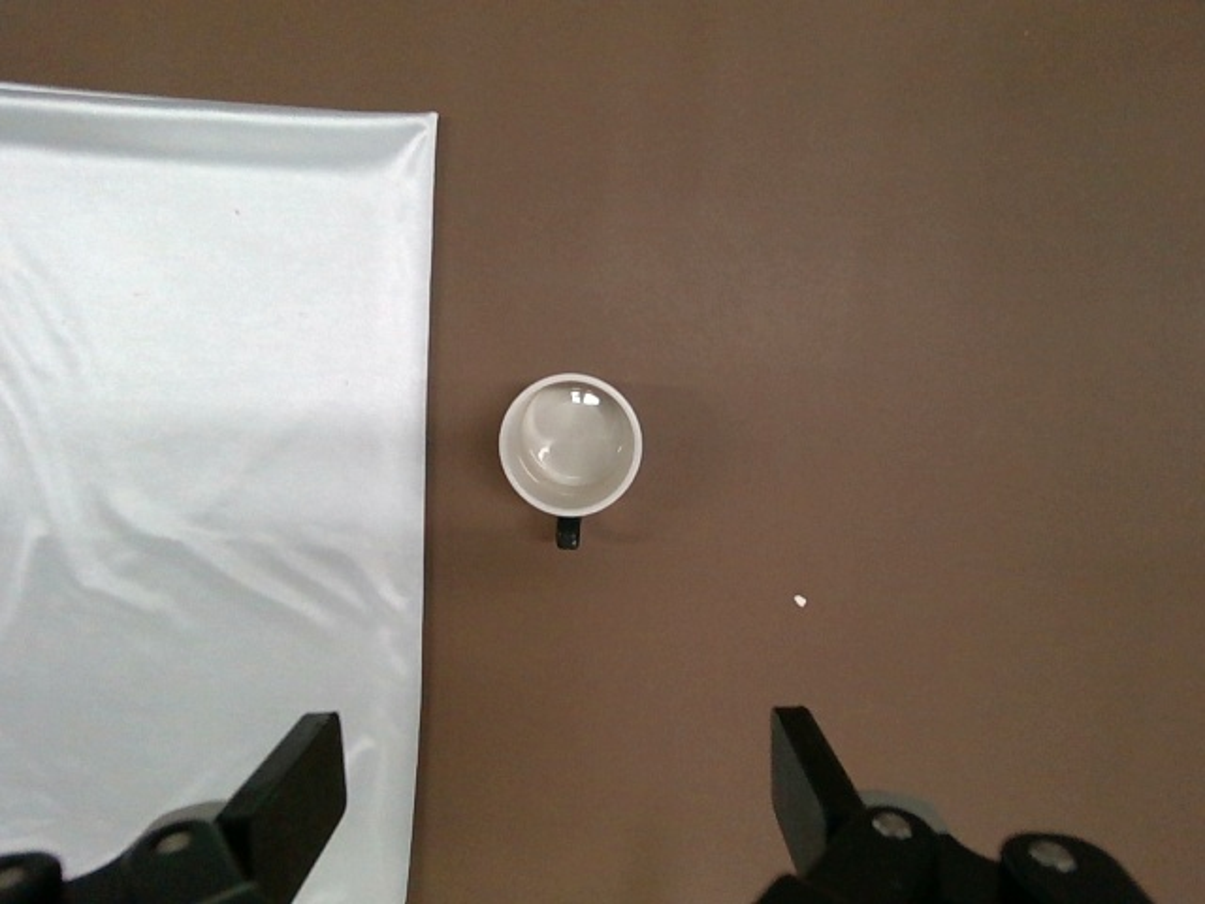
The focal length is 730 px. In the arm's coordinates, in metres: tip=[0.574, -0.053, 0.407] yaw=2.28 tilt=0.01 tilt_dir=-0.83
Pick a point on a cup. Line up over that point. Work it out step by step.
Cup: pixel (571, 443)
Going straight down, the gripper lands at: (595, 471)
Offset right in the picture ≈ -0.019 m
Offset up in the picture ≈ 0.022 m
Picture right, in the arm's axes = (cos(yaw), sin(yaw)) = (cos(2.28), sin(2.28)) = (-0.651, 0.759)
Picture up, in the arm's axes = (-sin(yaw), cos(yaw)) = (-0.759, -0.651)
Move = offset right · picture right + offset up · picture up = -0.019 · (-0.651, 0.759) + 0.022 · (-0.759, -0.651) = (-0.004, -0.029) m
Target = tip + move = (0.574, -0.053) + (-0.004, -0.029) = (0.570, -0.082) m
Distance to move = √((-0.004)² + (-0.029)²) = 0.029 m
Lined up before the move (within 0.02 m)? 0.029 ≥ 0.02, so no
